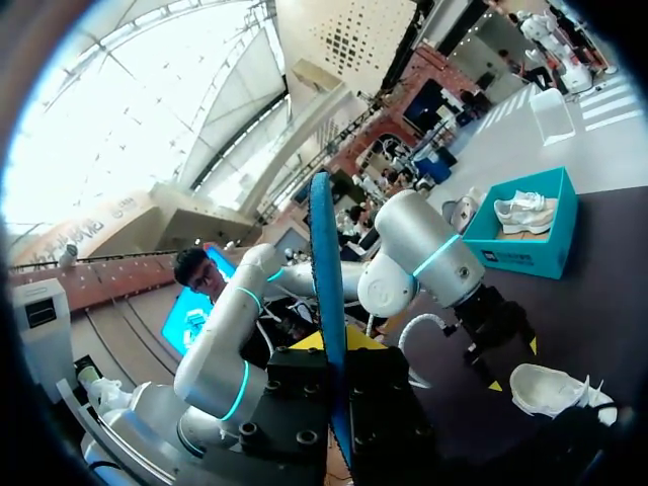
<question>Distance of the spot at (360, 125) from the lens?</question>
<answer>22.0 ft</answer>
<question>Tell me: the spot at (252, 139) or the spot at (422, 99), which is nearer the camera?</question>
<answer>the spot at (422, 99)</answer>
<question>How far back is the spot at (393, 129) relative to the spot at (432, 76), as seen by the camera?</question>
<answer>6.3 ft</answer>
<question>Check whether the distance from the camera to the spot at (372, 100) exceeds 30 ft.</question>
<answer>no</answer>
